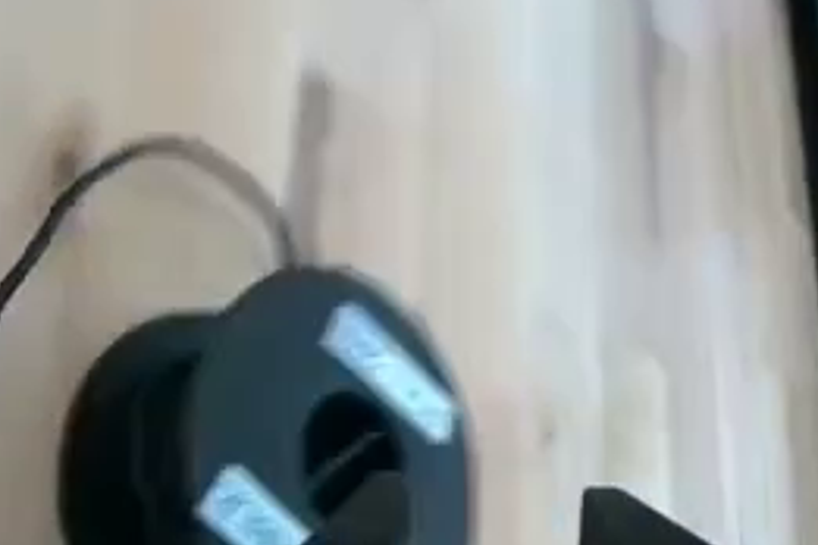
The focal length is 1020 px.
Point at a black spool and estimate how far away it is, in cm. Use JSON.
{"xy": [264, 402], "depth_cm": 14.5}
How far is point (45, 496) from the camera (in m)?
0.16
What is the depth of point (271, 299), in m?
0.15
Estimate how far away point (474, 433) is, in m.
0.25
